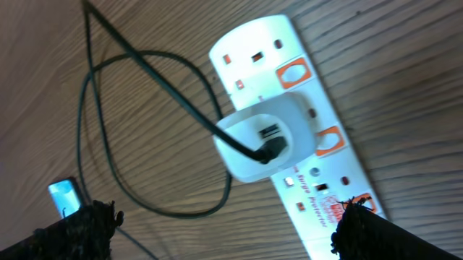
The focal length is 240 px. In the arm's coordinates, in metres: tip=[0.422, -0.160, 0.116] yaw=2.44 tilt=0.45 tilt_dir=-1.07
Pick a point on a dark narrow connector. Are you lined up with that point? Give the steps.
Dark narrow connector: at (273, 145)
Going straight down, the gripper lands at: (269, 159)
Offset right in the picture ≈ 0.005 m
Offset up in the picture ≈ 0.013 m
Picture right, in the arm's axes = (cos(yaw), sin(yaw)) = (cos(2.44), sin(2.44)) = (-0.764, 0.645)
Picture up, in the arm's axes = (-sin(yaw), cos(yaw)) = (-0.645, -0.764)
Move = offset right × picture right + offset up × picture up = 0.005 × (-0.764, 0.645) + 0.013 × (-0.645, -0.764) = (-0.012, -0.007) m
New position = tip + move = (0.422, -0.160) + (-0.012, -0.007) = (0.410, -0.167) m
Length of the move = √((-0.012)² + (-0.007)²) = 0.014 m
Lined up (within 0.02 m)? 0.014 < 0.02, so yes
